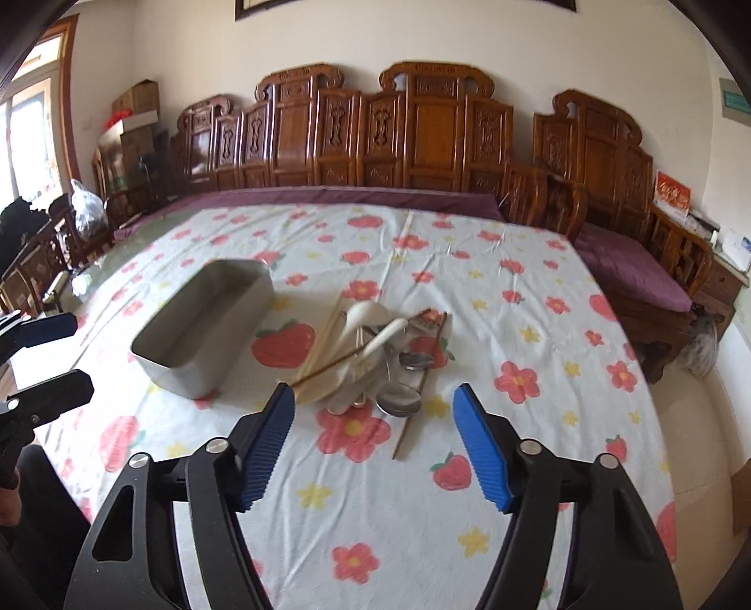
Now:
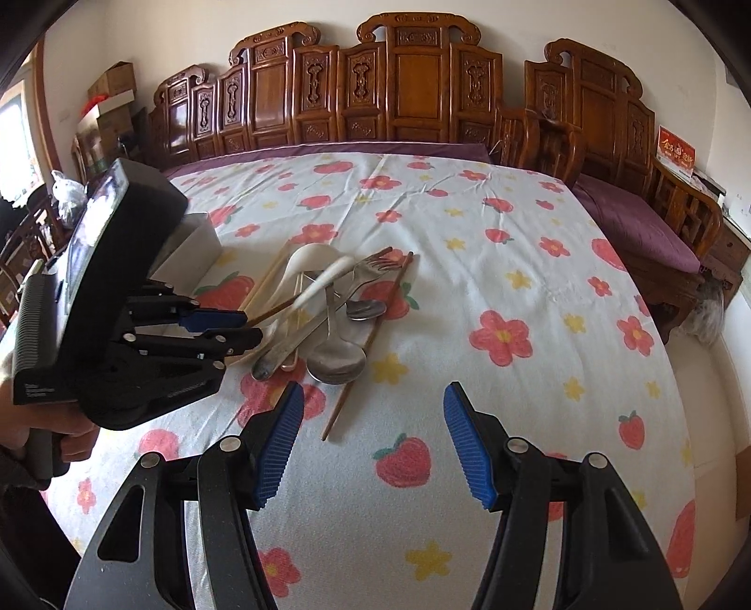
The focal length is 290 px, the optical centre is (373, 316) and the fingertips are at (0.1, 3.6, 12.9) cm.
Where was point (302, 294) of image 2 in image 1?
[367, 346]
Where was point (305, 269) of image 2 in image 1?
[363, 324]
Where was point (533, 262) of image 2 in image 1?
[540, 319]
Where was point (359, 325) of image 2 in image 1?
[412, 373]
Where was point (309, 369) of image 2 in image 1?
[379, 406]
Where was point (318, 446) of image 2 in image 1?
[389, 463]
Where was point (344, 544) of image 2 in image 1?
[413, 534]
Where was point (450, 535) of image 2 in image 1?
[488, 522]
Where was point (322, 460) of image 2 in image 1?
[392, 473]
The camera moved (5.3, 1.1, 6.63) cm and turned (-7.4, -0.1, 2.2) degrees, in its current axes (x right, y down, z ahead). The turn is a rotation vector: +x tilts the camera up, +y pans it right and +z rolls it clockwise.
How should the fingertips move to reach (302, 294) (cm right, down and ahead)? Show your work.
Match in image 1: (367, 346)
Lens distortion: small
Without the rotation = (367, 346) rotated by (7.4, 0.1, -2.2) degrees = (368, 309)
Shift in x = 368 - 302 = 66 px
Pixels from centre = 368 - 373 = -5 px
Depth = (focal length * move right - pixels from centre * move ahead) / shift = (290 * 5.3 - (-5) * 6.63) / 66 = (1537 - (-33.15)) / 66 = 1570.15 / 66 = 23.8 cm
Right of the camera ~ -6.0 cm
Down from the camera ~ -1.9 cm
From the fingertips = (right, down, depth) - fingertips = (-6.0, -1.9, 23.8) - (0.1, 3.6, 12.9) = (-6.1, -5.5, 10.9) cm
Between the fingers? no
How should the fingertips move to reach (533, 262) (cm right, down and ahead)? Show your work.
Match in image 1: (540, 319)
Lens distortion: too large to triangulate
Estimated depth ~ 29.0 cm
Right of the camera ~ 18.2 cm
Down from the camera ~ -6.2 cm
From the fingertips = (right, down, depth) - fingertips = (18.2, -6.2, 29.0) - (0.1, 3.6, 12.9) = (18.1, -9.8, 16.1) cm
Between the fingers? no
